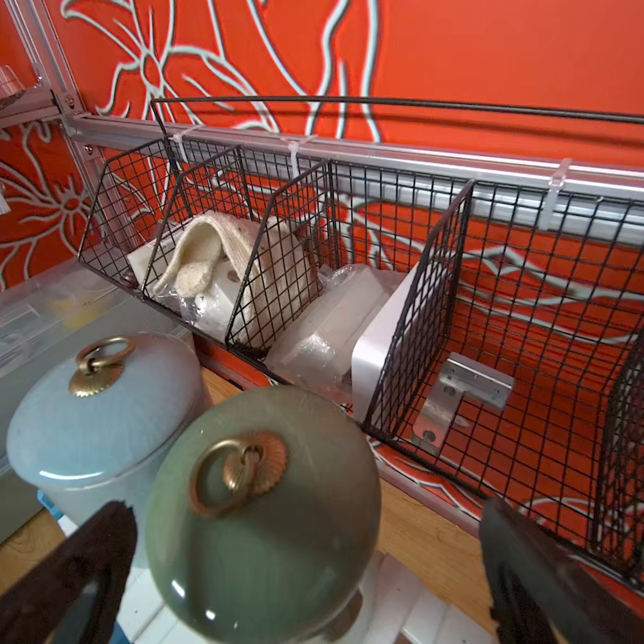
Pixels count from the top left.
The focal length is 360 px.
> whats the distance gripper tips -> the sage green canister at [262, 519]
1.8 centimeters
